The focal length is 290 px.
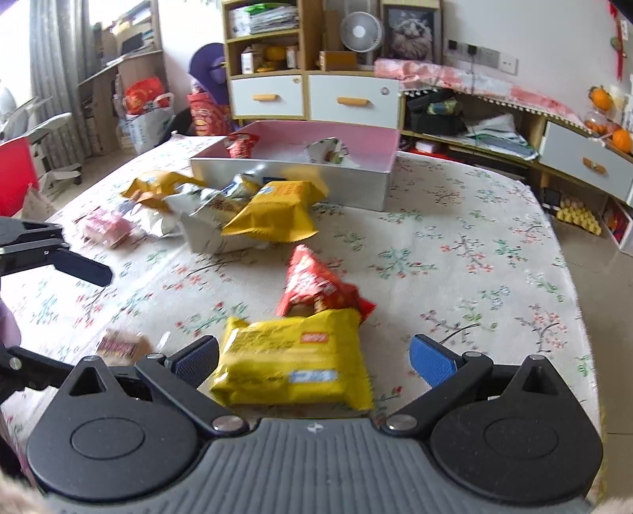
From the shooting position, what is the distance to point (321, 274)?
18.7 centimetres

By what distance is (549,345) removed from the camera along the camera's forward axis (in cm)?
16.5

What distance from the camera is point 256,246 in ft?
0.859

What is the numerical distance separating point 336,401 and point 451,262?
0.168 m

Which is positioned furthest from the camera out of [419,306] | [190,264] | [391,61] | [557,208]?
[391,61]

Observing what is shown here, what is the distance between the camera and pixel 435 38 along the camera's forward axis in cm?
86.6

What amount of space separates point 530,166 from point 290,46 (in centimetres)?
112.9

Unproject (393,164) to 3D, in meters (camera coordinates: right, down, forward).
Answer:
(0.086, -0.114, 0.298)

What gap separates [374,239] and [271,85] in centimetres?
111.6

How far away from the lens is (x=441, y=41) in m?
0.865

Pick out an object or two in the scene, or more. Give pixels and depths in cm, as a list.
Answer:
- red packet [313, 285]: 18.3 cm
- white packet [328, 150]: 32.8 cm
- yellow packet [293, 364]: 14.4 cm
- pink packet [107, 225]: 27.6 cm

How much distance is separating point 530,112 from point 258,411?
1234 millimetres

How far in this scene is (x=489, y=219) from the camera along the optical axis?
295 millimetres

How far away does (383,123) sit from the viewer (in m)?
1.002

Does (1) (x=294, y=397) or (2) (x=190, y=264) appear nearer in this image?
(1) (x=294, y=397)

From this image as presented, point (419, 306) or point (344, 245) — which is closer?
point (419, 306)

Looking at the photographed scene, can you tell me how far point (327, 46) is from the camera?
3.162 ft

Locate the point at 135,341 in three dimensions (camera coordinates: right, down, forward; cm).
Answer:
(-11.5, 4.7, 16.1)
